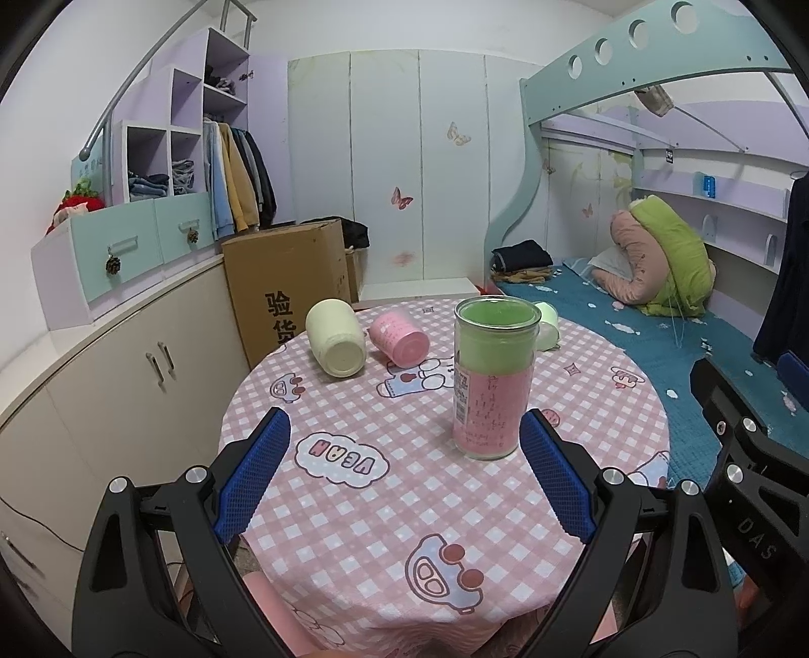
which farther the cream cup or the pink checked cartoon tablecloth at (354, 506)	cream cup
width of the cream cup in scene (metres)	0.07
